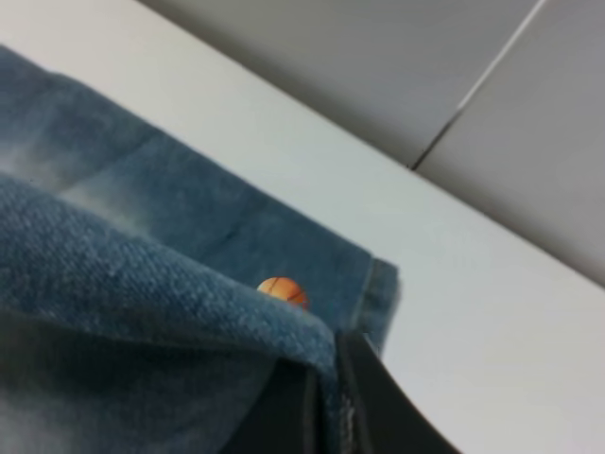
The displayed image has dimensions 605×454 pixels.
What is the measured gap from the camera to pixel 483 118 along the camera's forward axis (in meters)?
0.328

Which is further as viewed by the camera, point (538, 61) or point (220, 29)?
point (220, 29)

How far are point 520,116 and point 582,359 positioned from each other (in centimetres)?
14.1

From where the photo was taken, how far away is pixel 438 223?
0.347 metres

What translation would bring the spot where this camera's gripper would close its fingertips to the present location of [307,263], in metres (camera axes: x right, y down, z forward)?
(-0.001, -0.011, 0.181)

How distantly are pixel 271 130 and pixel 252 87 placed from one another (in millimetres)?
34

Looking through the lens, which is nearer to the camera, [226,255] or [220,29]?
[226,255]

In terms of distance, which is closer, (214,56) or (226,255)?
(226,255)

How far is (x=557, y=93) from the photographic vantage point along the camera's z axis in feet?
0.974

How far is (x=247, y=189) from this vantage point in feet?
1.034

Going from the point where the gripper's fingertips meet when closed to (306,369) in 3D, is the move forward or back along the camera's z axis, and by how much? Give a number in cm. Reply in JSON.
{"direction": "back", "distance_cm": 2.2}

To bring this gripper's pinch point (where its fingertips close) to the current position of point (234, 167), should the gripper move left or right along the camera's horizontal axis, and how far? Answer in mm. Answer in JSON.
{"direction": "left", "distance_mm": 42}

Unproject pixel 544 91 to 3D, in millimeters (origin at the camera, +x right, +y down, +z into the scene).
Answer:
(123, -70, 299)

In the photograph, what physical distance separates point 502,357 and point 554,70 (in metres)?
0.152

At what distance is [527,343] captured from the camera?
323 mm

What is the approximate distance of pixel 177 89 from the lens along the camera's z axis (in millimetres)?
341

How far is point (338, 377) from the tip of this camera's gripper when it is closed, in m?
0.024

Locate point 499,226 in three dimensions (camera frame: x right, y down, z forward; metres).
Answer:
(0.121, -0.001, 0.361)

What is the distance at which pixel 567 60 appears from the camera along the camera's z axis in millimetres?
281

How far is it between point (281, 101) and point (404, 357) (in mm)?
172

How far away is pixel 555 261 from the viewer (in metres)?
0.358

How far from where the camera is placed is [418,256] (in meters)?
0.331

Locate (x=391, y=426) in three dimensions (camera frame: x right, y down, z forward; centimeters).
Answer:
(1.3, 2.9, 8.3)

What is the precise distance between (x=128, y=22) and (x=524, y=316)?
0.964 ft

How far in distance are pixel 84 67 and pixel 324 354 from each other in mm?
284
